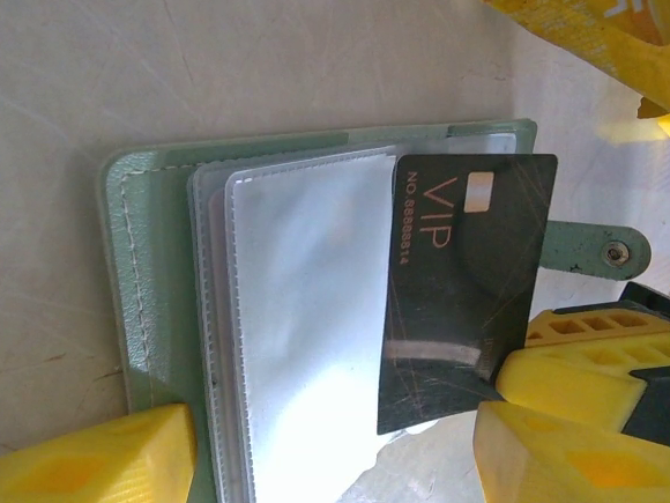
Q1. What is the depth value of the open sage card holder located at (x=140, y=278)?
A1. 81mm

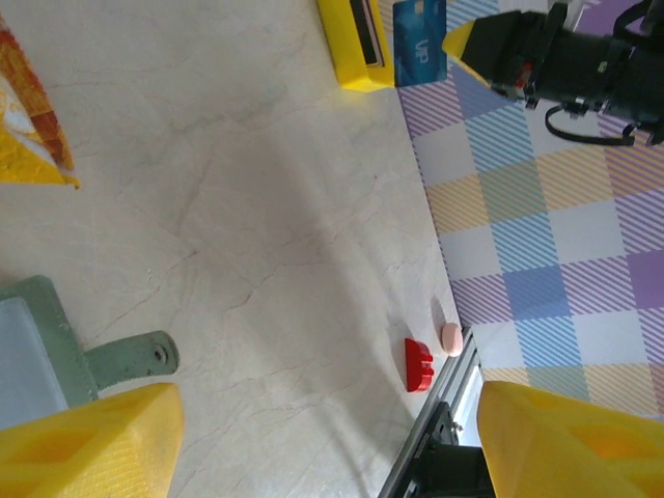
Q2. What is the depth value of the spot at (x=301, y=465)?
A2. 308mm

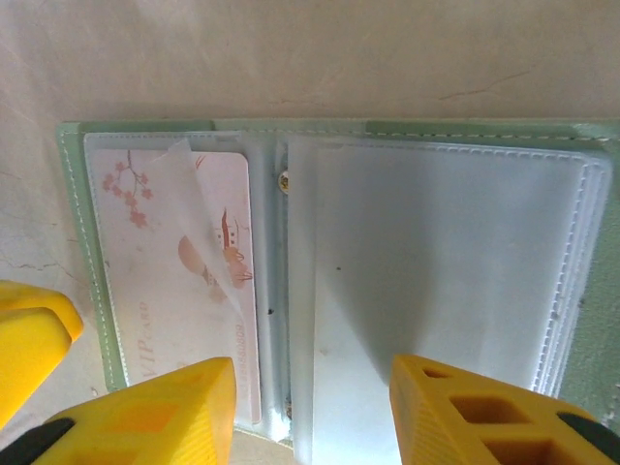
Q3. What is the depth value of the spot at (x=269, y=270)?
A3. 102mm

